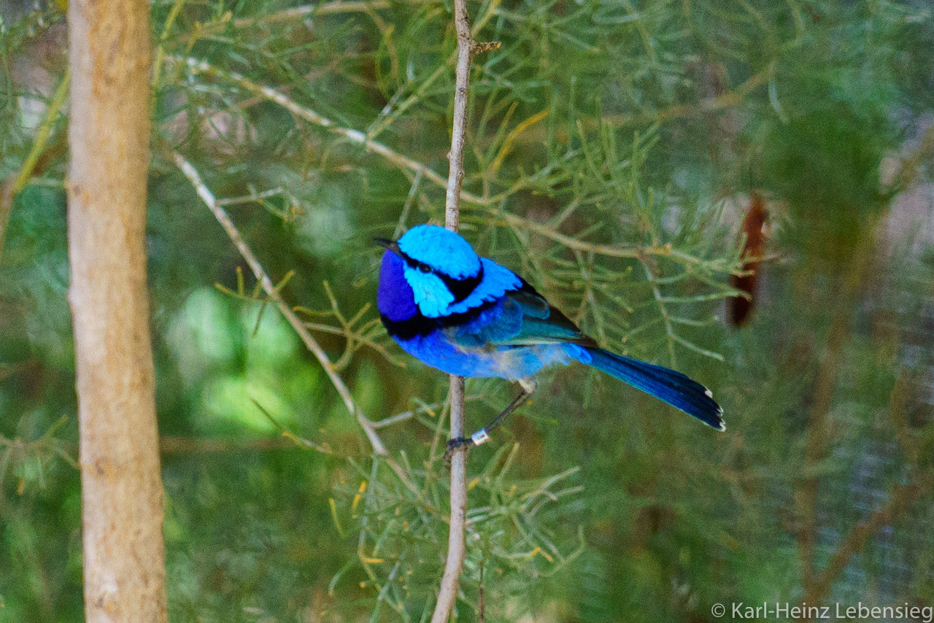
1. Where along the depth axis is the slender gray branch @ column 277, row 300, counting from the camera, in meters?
Roughly 0.41 m.
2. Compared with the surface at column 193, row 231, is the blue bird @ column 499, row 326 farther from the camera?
no
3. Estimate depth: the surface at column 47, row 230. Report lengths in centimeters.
It's about 55 cm away.
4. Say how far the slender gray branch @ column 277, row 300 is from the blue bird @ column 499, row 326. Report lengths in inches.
My estimate is 3 in.
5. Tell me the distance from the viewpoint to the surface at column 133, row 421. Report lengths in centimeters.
I'd estimate 36 cm.
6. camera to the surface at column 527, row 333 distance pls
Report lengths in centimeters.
Its depth is about 42 cm.
